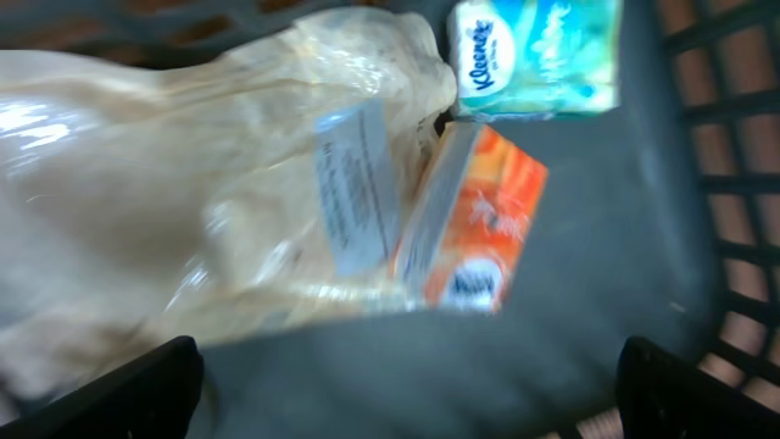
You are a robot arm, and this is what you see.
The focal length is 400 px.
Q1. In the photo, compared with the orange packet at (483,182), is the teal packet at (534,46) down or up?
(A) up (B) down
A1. A

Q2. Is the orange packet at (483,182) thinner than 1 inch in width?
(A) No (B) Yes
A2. A

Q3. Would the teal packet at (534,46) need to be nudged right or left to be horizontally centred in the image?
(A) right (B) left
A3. B

